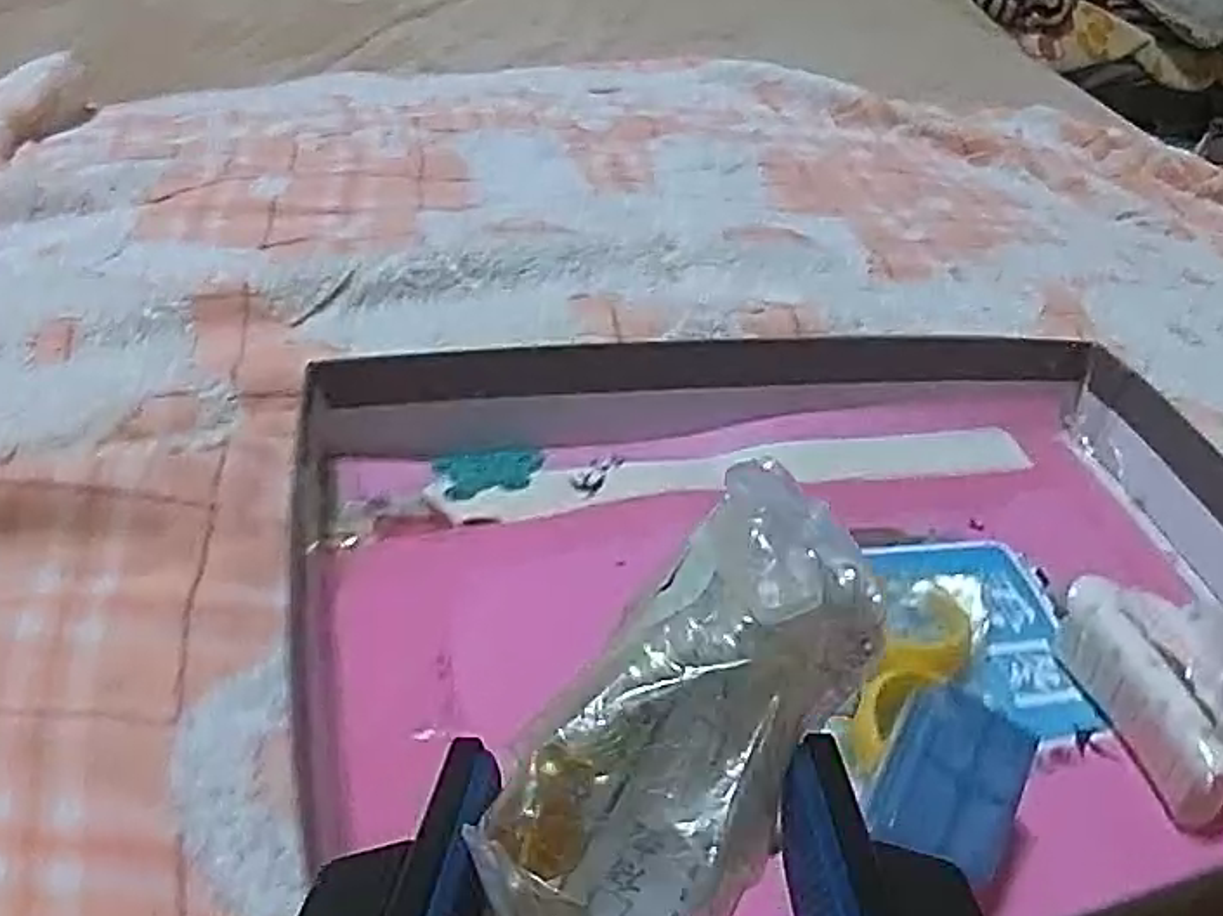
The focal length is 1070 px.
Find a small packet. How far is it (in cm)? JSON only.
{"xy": [621, 838], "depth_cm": 10.0}
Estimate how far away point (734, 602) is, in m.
0.109
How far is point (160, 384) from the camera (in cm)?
36.7
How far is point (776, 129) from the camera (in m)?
0.687
